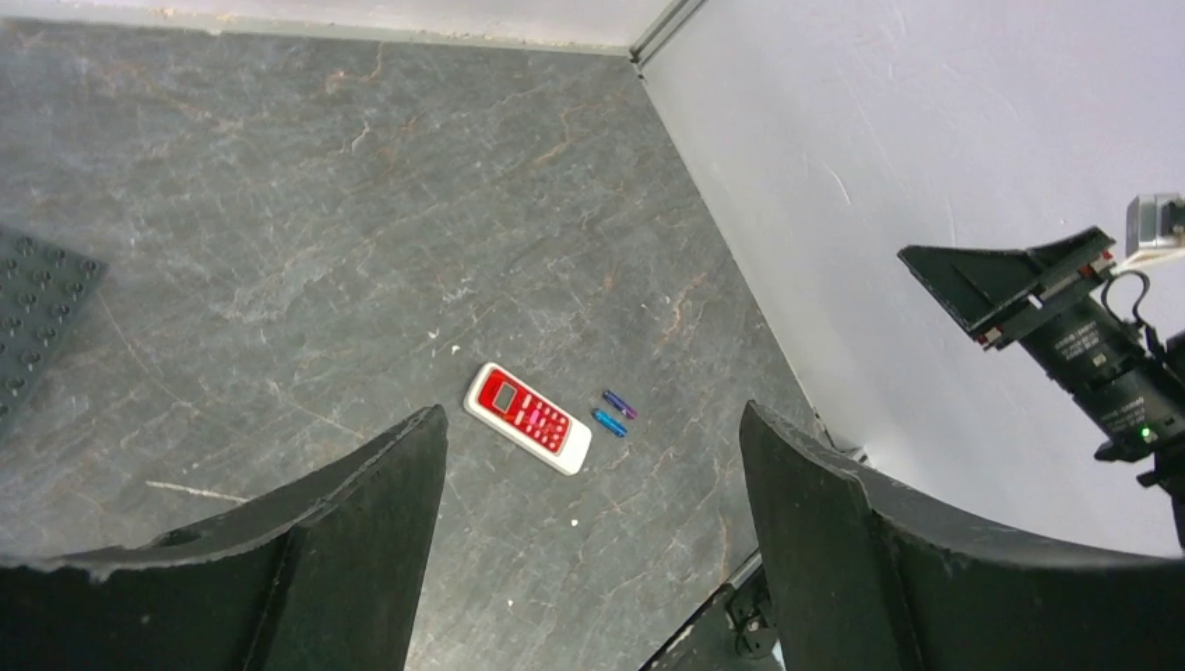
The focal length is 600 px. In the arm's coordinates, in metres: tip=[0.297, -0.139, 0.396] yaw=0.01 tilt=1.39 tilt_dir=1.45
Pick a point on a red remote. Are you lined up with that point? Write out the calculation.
Red remote: pixel (528, 417)
Spot straight below the gripper: (296, 565)
Offset right in the picture ≈ 0.174 m
Offset up in the picture ≈ 0.143 m
Picture right, in the arm's axes = (cos(yaw), sin(yaw)) = (cos(0.01), sin(0.01)) = (1.000, 0.010)
Picture up, in the arm's axes = (-sin(yaw), cos(yaw)) = (-0.010, 1.000)
Move = offset right * picture right + offset up * picture up = 0.174 * (1.000, 0.010) + 0.143 * (-0.010, 1.000) = (0.173, 0.145) m
Goal = tip + move = (0.297, -0.139) + (0.173, 0.145) = (0.470, 0.006) m
Length of the move = sqrt(0.173^2 + 0.145^2) = 0.226 m
Lined up (within 0.02 m)? 0.226 >= 0.02, so no
